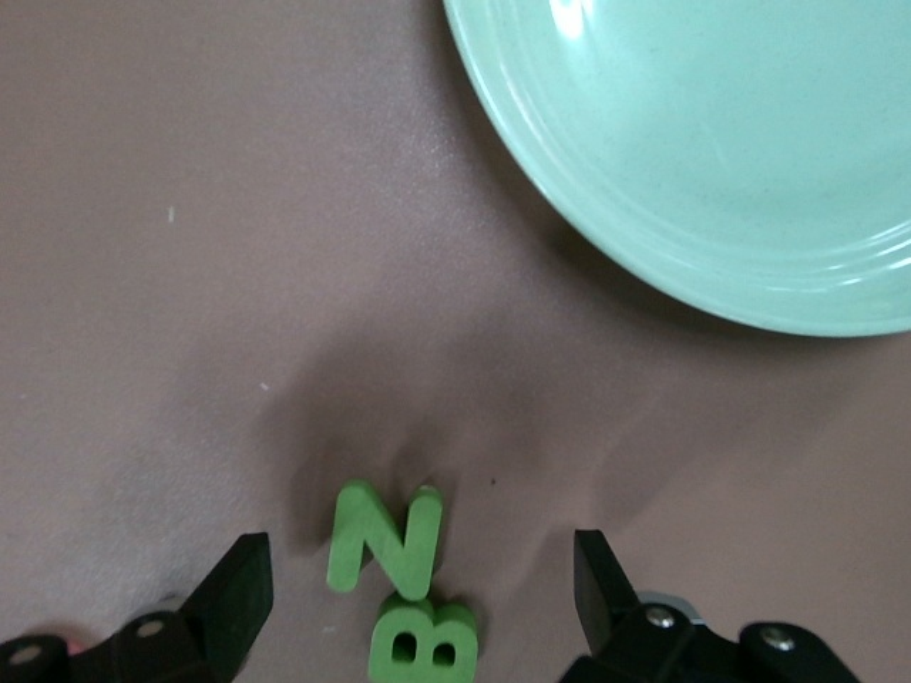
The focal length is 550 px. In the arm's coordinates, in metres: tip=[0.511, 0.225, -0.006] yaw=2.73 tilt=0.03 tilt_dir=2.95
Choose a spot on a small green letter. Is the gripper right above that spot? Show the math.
Small green letter: pixel (419, 646)
Spot straight below the gripper: (422, 544)
Gap right in the picture ≈ -0.002 m
Gap up in the picture ≈ -0.028 m
Picture right, in the arm's axes = (cos(yaw), sin(yaw)) = (cos(2.73), sin(2.73)) = (-0.916, 0.400)
Picture up, in the arm's axes = (-sin(yaw), cos(yaw)) = (-0.400, -0.916)
Move = gap right · picture right + gap up · picture up = -0.002 · (-0.916, 0.400) + (-0.028) · (-0.400, -0.916) = (0.013, 0.025) m
Target = tip + move = (0.511, 0.225) + (0.013, 0.025) = (0.524, 0.250) m
Distance to move = √(0.013² + 0.025²) = 0.028 m
Lined up (within 0.02 m)? 0.028 ≥ 0.02, so no
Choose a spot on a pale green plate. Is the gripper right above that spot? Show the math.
Pale green plate: pixel (722, 141)
Spot straight below the gripper: (422, 544)
Gap right in the picture ≈ 0.084 m
Gap up in the picture ≈ 0.115 m
Picture right, in the arm's axes = (cos(yaw), sin(yaw)) = (cos(2.73), sin(2.73)) = (-0.916, 0.400)
Picture up, in the arm's axes = (-sin(yaw), cos(yaw)) = (-0.400, -0.916)
Move = gap right · picture right + gap up · picture up = 0.084 · (-0.916, 0.400) + 0.115 · (-0.400, -0.916) = (-0.123, -0.072) m
Target = tip + move = (0.511, 0.225) + (-0.123, -0.072) = (0.388, 0.153) m
Distance to move = √((-0.123)² + (-0.072)²) = 0.143 m
Lined up (within 0.02 m)? 0.143 ≥ 0.02, so no
